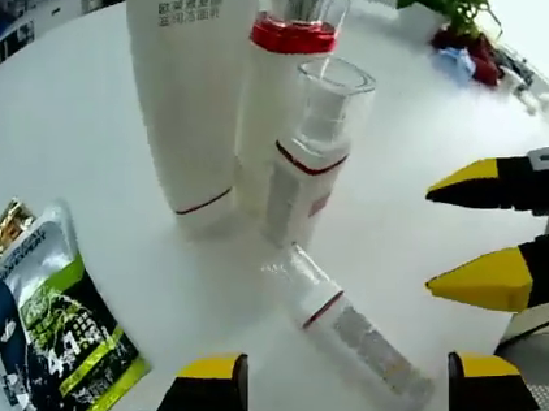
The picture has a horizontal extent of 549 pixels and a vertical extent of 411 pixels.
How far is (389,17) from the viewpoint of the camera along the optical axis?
2.764 feet

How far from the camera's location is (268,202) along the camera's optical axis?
15.4 centimetres

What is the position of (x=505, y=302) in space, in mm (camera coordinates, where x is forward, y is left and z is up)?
(76, -91, -38)

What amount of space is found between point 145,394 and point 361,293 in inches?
6.10

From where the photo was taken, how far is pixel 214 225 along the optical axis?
0.18 meters

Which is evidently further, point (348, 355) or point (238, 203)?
point (238, 203)

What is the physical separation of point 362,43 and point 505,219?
0.46 metres

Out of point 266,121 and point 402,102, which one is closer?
point 266,121

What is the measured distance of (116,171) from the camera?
8.20 inches

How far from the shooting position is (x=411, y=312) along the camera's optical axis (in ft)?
0.54

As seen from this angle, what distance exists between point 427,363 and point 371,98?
31.9cm

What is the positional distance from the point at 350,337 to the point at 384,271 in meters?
0.06

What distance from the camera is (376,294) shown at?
0.562ft

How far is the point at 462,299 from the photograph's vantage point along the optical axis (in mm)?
93

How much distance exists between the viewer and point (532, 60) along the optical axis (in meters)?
1.09

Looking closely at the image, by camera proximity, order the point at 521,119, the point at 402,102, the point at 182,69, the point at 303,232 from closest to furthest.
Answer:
the point at 182,69 → the point at 303,232 → the point at 402,102 → the point at 521,119

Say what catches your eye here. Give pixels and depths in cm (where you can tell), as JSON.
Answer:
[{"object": "table", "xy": [53, 139]}, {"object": "red-collared pump bottle", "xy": [288, 74], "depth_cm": 11.0}, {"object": "smaller clear-capped bottle", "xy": [307, 152]}, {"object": "tall white tube", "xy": [203, 61], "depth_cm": 9.3}, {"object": "green sachet", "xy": [60, 341]}]

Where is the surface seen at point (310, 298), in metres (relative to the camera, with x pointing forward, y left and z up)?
(0.165, -0.021, -0.058)
